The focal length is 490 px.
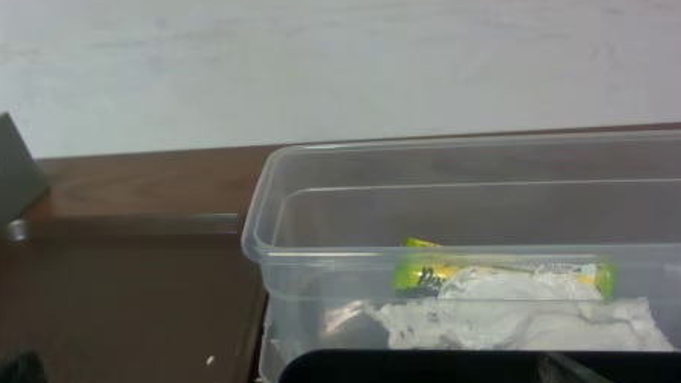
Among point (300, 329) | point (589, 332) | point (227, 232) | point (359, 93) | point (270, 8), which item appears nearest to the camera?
point (300, 329)

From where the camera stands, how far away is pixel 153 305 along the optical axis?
0.358 m

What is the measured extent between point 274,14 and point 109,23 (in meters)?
0.194

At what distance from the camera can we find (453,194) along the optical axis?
1.192ft

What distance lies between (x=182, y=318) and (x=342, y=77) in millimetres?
354

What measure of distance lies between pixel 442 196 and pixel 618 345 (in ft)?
0.455

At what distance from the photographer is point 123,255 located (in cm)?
41.8

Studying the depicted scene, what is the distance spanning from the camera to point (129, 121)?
0.610 m

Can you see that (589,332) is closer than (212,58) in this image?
Yes

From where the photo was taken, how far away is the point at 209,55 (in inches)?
22.56

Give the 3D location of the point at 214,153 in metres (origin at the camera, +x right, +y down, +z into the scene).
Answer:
(-0.161, -0.048, 0.613)

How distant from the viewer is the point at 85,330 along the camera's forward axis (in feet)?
1.098

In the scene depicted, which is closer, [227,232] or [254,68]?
[227,232]

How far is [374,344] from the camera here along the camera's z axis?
0.293m

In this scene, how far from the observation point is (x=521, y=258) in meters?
0.247

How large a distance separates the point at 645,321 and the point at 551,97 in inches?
14.39

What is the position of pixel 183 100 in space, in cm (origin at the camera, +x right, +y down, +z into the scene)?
(-19.6, -11.3, 59.9)

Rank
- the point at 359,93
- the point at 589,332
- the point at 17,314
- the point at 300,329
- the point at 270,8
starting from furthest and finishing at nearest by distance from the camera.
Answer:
the point at 359,93 → the point at 270,8 → the point at 17,314 → the point at 589,332 → the point at 300,329

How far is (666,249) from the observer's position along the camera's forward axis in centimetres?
25.3

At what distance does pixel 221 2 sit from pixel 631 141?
1.376 feet

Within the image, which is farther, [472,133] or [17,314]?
[472,133]

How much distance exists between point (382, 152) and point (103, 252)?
0.880 ft

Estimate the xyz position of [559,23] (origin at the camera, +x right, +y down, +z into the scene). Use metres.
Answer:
(0.233, -0.180, 0.567)
